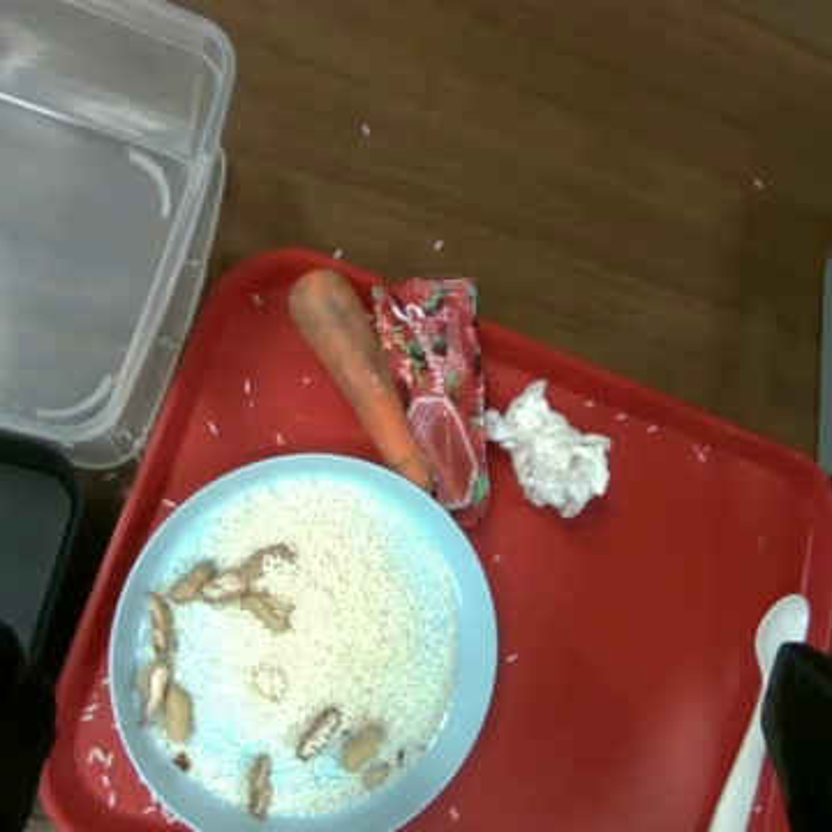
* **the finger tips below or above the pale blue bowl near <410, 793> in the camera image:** above
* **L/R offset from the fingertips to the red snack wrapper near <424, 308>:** right by 0.8 cm
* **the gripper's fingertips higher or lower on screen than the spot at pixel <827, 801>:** higher
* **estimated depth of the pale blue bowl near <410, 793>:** 36.5 cm
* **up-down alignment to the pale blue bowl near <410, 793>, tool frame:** down by 25.3 cm
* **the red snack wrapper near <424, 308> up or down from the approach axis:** down
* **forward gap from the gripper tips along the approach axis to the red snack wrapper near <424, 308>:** 31.4 cm
